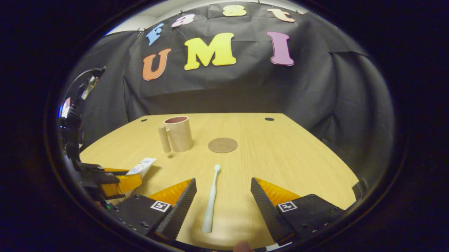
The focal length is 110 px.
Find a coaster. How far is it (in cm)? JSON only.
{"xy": [222, 145], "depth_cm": 35.1}
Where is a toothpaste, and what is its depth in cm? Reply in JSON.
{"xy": [141, 167], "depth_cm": 18.8}
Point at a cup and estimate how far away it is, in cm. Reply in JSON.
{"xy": [176, 135], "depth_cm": 29.6}
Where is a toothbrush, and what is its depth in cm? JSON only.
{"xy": [211, 199], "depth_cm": 15.7}
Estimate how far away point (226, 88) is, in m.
0.669
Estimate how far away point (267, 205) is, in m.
0.074
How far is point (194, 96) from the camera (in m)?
0.722
